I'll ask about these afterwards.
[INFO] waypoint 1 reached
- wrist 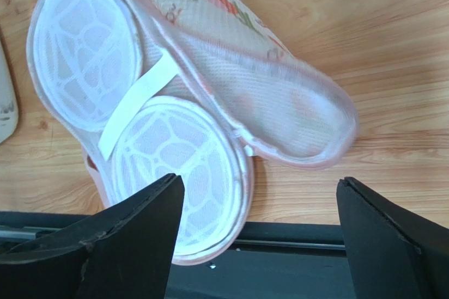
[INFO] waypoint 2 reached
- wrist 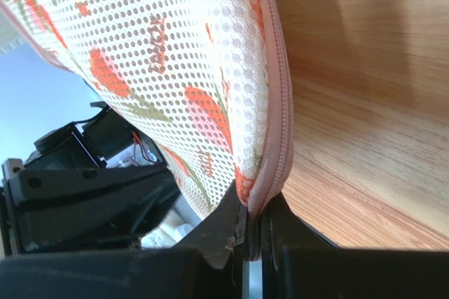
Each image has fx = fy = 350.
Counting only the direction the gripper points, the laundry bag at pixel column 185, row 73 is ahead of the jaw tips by 1.3 inches.
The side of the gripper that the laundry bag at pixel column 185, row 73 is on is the left.
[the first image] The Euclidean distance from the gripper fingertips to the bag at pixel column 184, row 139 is 7.3 inches.
